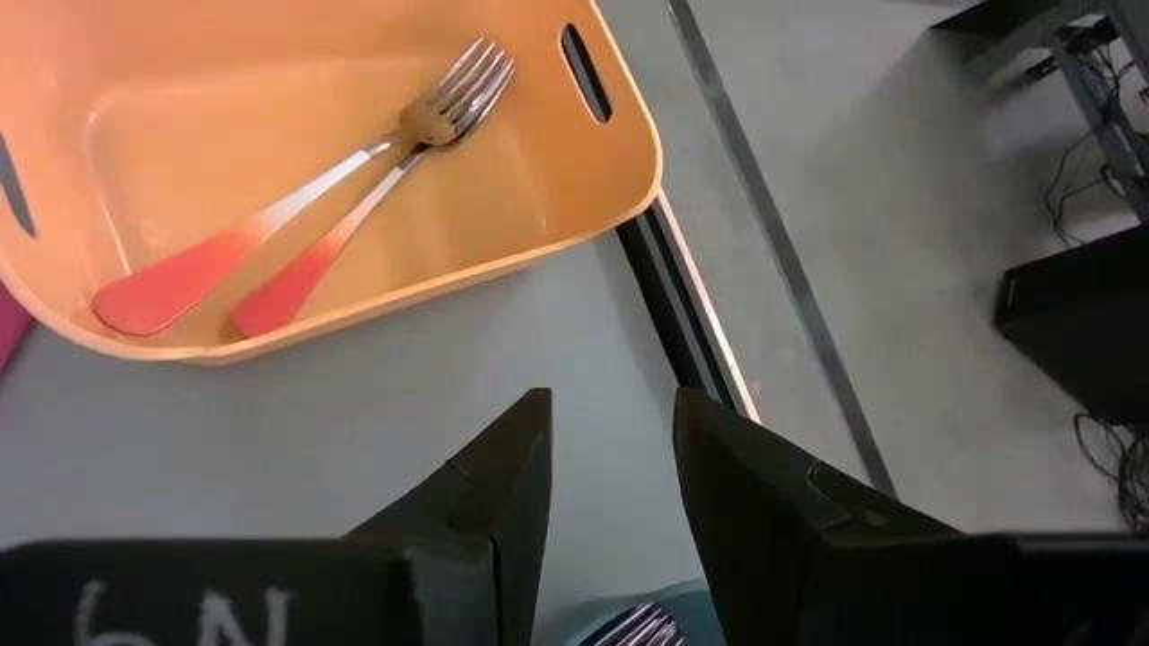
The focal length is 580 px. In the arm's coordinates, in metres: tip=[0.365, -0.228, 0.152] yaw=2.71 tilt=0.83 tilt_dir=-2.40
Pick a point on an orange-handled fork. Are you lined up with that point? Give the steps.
Orange-handled fork: at (264, 313)
Where the gripper would land if lowered vertically: (454, 494)
Error right in the picture ≈ -0.081 m
Error up in the picture ≈ 0.063 m
Picture right, in the arm's axes = (cos(yaw), sin(yaw)) = (cos(2.71), sin(2.71)) = (-0.908, 0.418)
Picture up, in the arm's axes = (-sin(yaw), cos(yaw)) = (-0.418, -0.908)
Move = error right × picture right + error up × picture up = -0.081 × (-0.908, 0.418) + 0.063 × (-0.418, -0.908) = (0.047, -0.091) m
New position = tip + move = (0.365, -0.228) + (0.047, -0.091) = (0.412, -0.319) m
Distance to move = √(0.047² + (-0.091)²) = 0.102 m
Lined up (within 0.02 m)? 0.102 ≥ 0.02, so no
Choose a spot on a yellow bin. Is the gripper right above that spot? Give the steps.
Yellow bin: at (185, 104)
Where the gripper would land if lowered vertically: (454, 494)
Error right in the picture ≈ -0.126 m
Error up in the picture ≈ 0.146 m
Picture right, in the arm's axes = (cos(yaw), sin(yaw)) = (cos(2.71), sin(2.71)) = (-0.908, 0.418)
Picture up, in the arm's axes = (-sin(yaw), cos(yaw)) = (-0.418, -0.908)
Move = error right × picture right + error up × picture up = -0.126 × (-0.908, 0.418) + 0.146 × (-0.418, -0.908) = (0.053, -0.185) m
New position = tip + move = (0.365, -0.228) + (0.053, -0.185) = (0.418, -0.413) m
Distance to move = √(0.053² + (-0.185)²) = 0.192 m
Lined up (within 0.02 m)? 0.192 ≥ 0.02, so no
